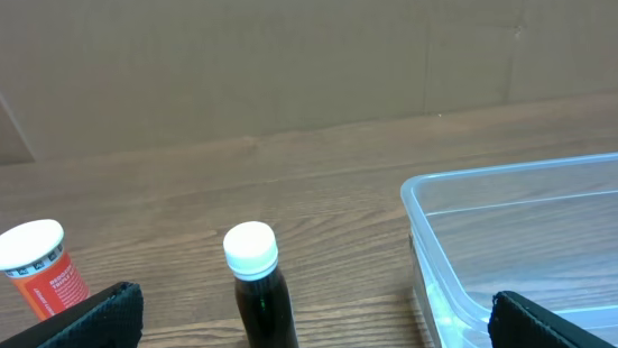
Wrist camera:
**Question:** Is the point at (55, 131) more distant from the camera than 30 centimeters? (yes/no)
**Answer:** yes

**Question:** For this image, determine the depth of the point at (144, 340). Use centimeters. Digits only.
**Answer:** 28.9

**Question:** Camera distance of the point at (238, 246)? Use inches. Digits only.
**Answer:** 8.1

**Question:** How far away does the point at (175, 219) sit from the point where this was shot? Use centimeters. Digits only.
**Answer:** 43.1

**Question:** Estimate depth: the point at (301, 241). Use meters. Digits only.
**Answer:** 0.373

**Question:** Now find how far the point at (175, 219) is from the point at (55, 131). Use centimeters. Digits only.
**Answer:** 33.4

